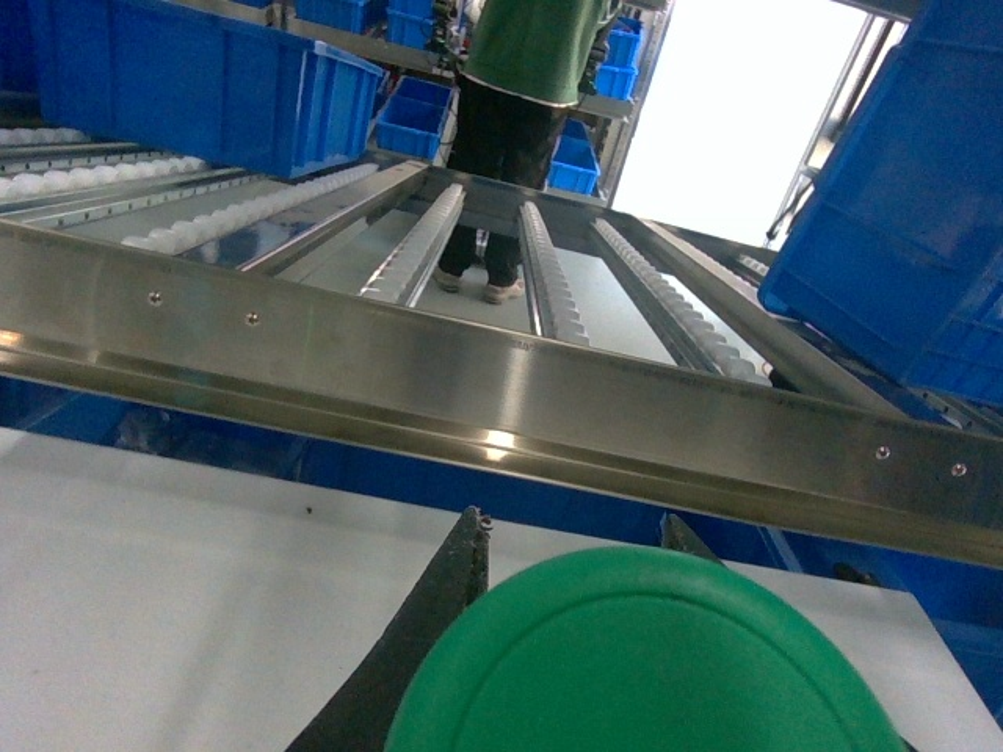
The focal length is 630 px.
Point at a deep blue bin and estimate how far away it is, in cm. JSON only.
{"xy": [144, 74], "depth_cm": 77.2}
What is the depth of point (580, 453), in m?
0.410
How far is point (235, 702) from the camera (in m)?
0.333
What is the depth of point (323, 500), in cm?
46.4
